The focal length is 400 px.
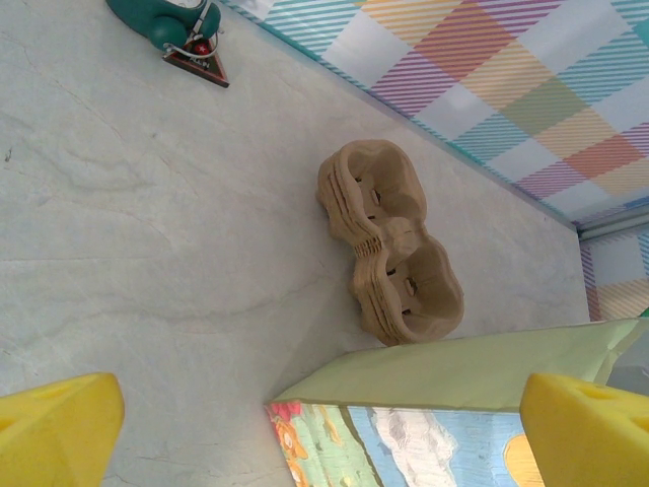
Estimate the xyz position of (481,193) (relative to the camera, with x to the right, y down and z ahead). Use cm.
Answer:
(26.7, -8.4, 65.2)

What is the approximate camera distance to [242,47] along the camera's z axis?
0.462 m

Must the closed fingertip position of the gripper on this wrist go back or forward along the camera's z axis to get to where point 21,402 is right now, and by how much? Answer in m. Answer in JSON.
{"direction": "back", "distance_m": 0.018}

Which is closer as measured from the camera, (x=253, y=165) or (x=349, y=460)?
(x=349, y=460)

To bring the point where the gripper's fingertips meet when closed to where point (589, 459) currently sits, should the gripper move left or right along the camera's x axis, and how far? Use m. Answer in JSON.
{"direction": "right", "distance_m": 0.048}

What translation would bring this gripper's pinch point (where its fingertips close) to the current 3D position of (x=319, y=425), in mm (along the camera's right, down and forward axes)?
(0, 102, 209)

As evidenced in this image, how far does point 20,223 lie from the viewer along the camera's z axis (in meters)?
0.296

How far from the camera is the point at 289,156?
1.493ft

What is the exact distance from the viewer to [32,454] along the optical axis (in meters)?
0.066

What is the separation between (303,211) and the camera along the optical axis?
0.444m

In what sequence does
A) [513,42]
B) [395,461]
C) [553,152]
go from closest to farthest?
[395,461]
[513,42]
[553,152]

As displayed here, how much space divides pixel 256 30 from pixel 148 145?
22.2 cm

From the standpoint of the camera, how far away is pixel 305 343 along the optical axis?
399mm

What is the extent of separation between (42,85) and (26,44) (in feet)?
0.127

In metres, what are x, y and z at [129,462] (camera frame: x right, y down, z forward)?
(-0.140, 0.161, 0.291)

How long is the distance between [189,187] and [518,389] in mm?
314

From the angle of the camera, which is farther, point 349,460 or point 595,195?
point 595,195

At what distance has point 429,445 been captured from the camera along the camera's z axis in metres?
0.229

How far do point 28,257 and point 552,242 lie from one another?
0.789 metres

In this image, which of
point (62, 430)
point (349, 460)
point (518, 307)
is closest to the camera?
point (62, 430)

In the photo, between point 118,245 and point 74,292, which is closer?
point 74,292

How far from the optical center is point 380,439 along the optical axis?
0.850 ft

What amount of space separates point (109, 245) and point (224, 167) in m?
0.135

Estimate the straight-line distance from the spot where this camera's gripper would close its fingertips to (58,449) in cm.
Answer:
5.3

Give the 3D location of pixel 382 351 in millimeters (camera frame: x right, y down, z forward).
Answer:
(60, 100, 371)

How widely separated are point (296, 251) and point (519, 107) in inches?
16.30

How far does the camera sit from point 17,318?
279 millimetres
